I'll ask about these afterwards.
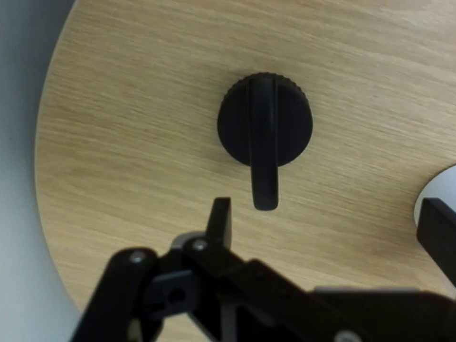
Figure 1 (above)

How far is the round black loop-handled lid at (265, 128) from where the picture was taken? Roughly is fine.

about 8 inches

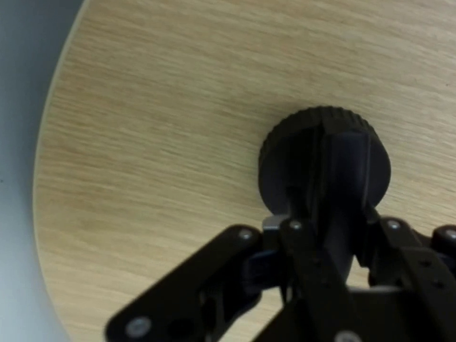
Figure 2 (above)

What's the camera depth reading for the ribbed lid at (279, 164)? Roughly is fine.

about 7 inches

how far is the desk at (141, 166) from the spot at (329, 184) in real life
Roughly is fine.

about 5 inches

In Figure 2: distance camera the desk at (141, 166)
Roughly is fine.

about 8 inches

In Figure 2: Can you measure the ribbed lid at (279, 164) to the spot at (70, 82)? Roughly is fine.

about 4 inches

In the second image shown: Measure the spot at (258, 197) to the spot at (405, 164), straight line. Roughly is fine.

about 3 inches

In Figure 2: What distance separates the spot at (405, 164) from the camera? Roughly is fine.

about 7 inches

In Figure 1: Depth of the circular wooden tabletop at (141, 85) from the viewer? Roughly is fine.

about 10 inches

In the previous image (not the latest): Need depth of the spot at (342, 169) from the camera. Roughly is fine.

about 11 inches

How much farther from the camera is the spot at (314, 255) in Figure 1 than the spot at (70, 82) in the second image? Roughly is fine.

6 inches

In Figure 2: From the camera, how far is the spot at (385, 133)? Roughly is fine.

about 7 inches

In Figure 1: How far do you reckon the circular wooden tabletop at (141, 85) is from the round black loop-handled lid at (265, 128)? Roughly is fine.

about 4 inches

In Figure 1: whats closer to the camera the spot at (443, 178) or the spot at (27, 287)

the spot at (443, 178)

